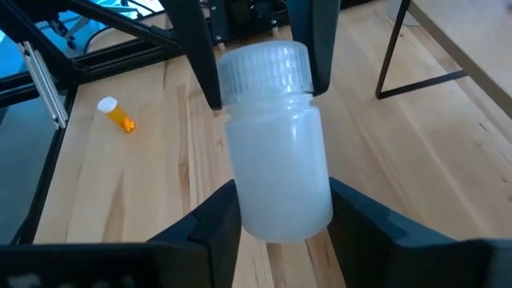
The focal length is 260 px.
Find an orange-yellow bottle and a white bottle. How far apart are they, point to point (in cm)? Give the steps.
Orange-yellow bottle: at (109, 107), depth ≈ 38.1 cm
White bottle: at (274, 135), depth ≈ 8.2 cm
Offset in the image plane ≈ 23.6 cm
Depth offset = 38.1 - 8.2 = 29.9 cm
Distance = √(offset in the image plane² + depth offset²) = √(23.6² + 29.9²) = 38.1 cm
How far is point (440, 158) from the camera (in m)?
0.31
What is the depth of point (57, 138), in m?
0.45
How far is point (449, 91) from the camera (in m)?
0.36
